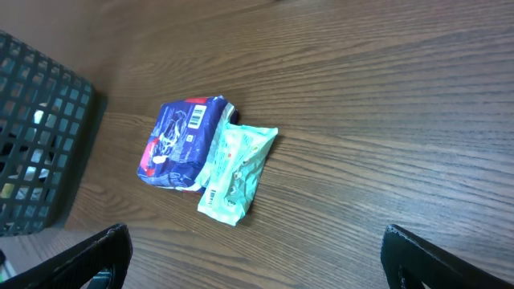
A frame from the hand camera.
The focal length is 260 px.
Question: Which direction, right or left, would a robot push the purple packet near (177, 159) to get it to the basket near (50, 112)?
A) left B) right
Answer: A

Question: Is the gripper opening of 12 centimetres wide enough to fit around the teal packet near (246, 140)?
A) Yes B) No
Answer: A

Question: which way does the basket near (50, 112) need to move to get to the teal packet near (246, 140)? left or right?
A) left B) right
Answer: B

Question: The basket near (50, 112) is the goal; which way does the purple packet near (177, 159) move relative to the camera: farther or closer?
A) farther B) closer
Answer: A

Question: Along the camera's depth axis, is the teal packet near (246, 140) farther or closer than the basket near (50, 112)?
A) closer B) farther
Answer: A

